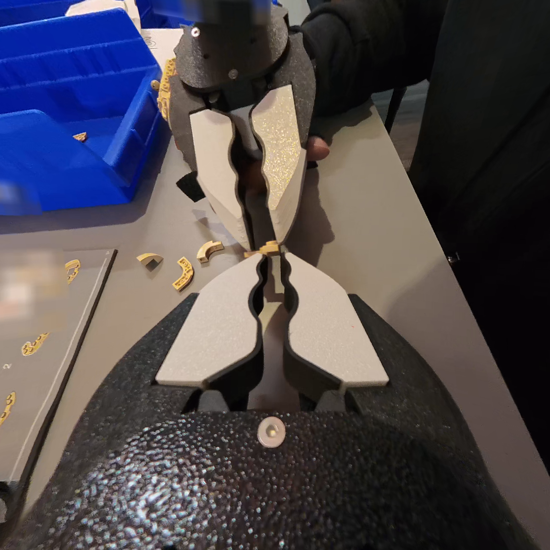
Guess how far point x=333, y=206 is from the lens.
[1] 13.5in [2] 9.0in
[2] 9.0in

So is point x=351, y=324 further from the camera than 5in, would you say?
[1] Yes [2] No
[2] No

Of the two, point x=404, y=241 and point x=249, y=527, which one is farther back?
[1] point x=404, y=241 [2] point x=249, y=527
[1] point x=404, y=241

